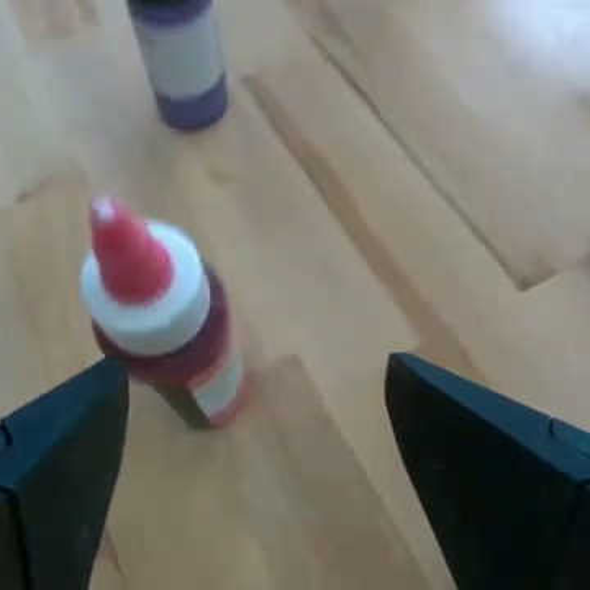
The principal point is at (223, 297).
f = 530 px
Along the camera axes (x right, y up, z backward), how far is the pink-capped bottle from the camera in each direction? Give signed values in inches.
[-0.6, 0.0, -4.3]
